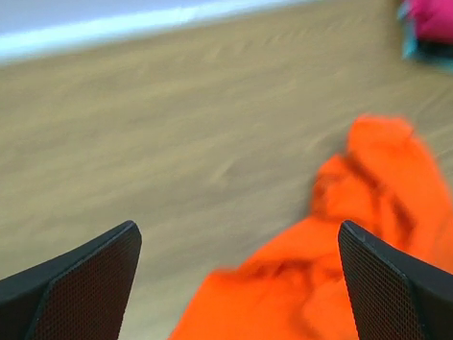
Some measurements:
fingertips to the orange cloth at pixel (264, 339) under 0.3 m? yes
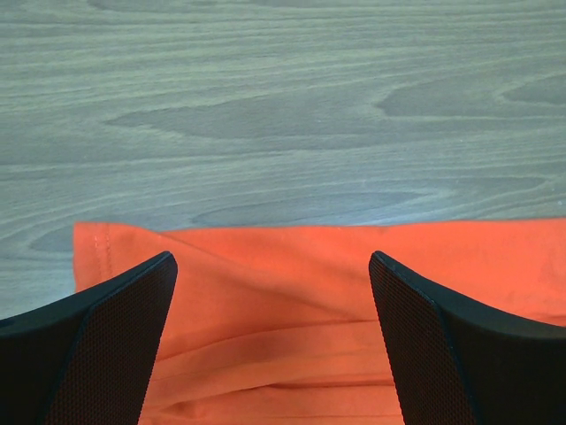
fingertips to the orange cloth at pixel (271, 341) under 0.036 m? no
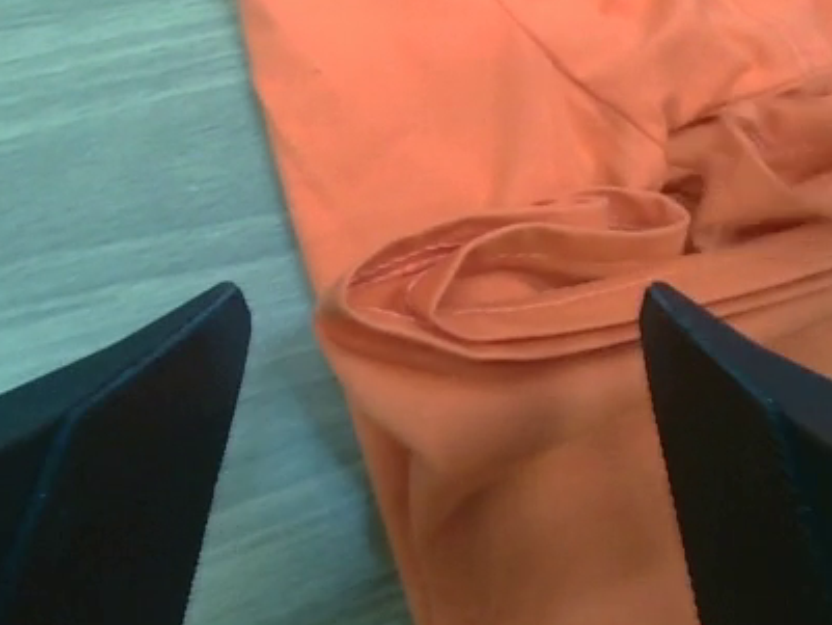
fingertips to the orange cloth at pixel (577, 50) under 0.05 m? no
